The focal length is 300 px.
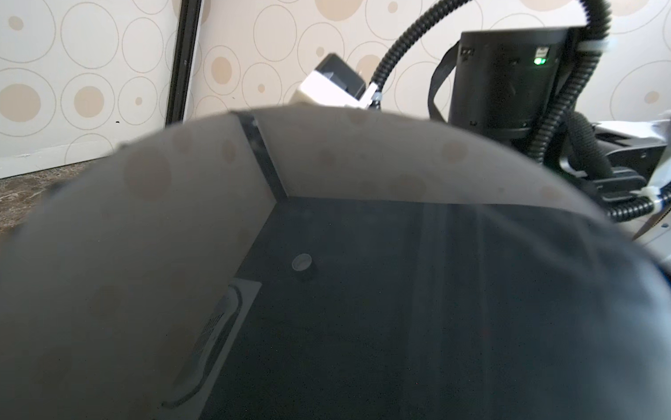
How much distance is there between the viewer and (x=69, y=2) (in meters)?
0.424

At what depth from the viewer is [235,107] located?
0.697 meters

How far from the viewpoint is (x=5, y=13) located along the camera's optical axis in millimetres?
361

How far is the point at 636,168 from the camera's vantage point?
211mm

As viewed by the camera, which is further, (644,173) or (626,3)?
(626,3)

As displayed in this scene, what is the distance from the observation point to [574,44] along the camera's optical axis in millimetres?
177

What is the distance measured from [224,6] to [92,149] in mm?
404

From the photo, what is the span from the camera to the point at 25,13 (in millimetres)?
379

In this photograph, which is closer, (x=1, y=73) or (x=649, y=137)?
(x=649, y=137)

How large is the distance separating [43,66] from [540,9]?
0.819 metres

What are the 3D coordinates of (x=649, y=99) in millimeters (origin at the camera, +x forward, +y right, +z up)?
(519, 502, 169)

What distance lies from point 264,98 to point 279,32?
0.445ft

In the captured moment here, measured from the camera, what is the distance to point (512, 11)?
51.9 cm

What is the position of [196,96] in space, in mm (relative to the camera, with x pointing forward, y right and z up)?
(710, -353, 270)

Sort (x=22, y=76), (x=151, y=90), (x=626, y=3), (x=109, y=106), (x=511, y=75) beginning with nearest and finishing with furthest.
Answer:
1. (x=511, y=75)
2. (x=22, y=76)
3. (x=626, y=3)
4. (x=109, y=106)
5. (x=151, y=90)

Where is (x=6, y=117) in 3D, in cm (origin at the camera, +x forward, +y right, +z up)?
(40.9, -51.2, 13.5)

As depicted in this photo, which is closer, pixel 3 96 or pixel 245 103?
pixel 3 96

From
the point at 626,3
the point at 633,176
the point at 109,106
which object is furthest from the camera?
the point at 109,106

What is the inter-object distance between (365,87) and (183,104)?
2.282 ft

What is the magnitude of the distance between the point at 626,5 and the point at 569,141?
483 millimetres

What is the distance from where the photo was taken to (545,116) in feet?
0.631

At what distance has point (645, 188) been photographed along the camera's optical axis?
0.688ft

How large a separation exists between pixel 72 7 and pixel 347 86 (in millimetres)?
561
